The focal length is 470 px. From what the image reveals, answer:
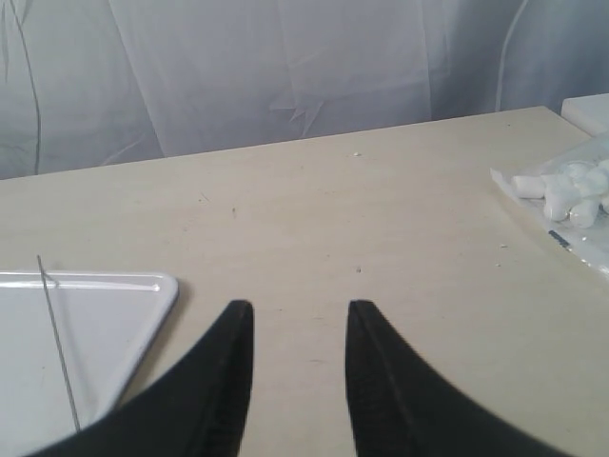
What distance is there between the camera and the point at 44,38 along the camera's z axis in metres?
0.76

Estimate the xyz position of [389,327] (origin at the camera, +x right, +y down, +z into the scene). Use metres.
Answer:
(0.018, 0.025, 0.099)

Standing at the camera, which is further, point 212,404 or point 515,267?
point 515,267

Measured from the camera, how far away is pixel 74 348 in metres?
0.38

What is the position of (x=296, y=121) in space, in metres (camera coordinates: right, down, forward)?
(-0.012, -0.154, 0.820)

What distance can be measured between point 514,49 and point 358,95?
0.846 feet

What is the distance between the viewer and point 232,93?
793 mm

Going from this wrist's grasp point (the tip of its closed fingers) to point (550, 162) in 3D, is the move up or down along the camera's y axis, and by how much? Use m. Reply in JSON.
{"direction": "up", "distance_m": 0.081}

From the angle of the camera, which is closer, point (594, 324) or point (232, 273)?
point (594, 324)

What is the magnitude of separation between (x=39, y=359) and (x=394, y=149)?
46.8 centimetres

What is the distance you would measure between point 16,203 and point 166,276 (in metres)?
0.34

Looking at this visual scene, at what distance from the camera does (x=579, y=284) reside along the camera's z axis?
37.7 cm

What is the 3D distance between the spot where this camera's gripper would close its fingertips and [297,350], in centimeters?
24.5

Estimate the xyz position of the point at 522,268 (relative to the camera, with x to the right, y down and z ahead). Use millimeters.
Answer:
(186, 50, 400)

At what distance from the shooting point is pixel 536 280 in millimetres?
386

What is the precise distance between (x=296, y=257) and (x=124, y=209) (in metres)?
0.26

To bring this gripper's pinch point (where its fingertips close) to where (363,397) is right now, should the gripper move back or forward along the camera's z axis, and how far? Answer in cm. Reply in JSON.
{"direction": "back", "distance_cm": 2.3}

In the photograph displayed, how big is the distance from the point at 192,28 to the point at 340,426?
2.104 ft

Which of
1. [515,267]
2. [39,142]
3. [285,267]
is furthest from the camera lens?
[39,142]

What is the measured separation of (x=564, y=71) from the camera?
784 millimetres

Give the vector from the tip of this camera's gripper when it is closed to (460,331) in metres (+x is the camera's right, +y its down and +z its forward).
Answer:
(0.117, 0.059, 0.230)

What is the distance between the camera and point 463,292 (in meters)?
0.39

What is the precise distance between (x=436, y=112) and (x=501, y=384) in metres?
0.59

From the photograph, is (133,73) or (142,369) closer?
(142,369)

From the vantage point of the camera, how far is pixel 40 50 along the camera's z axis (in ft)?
2.51

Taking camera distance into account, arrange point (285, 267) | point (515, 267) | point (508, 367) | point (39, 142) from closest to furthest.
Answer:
point (508, 367)
point (515, 267)
point (285, 267)
point (39, 142)

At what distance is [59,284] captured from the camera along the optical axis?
1.497 ft
